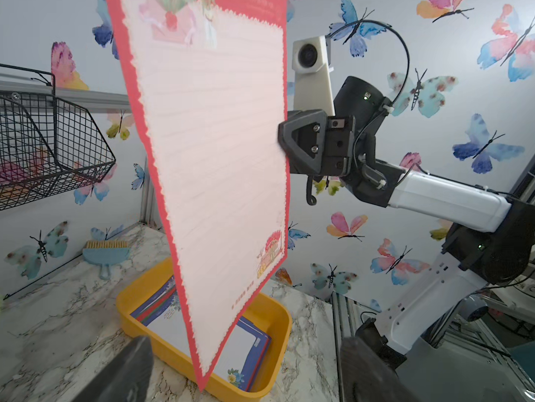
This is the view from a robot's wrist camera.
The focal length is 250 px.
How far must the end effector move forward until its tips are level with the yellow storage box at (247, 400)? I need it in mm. About 174 mm along the axis.
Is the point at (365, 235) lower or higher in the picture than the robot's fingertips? The point at (365, 235) is higher in the picture.
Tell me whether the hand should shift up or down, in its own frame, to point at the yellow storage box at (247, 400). It's down.
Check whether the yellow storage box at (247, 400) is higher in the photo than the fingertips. No.
